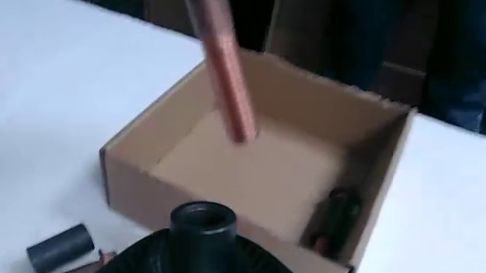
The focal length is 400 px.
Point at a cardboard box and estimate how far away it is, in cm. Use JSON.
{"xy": [328, 135], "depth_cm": 34.1}
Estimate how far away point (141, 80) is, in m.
0.398
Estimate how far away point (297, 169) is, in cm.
33.0
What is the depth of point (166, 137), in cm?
31.9
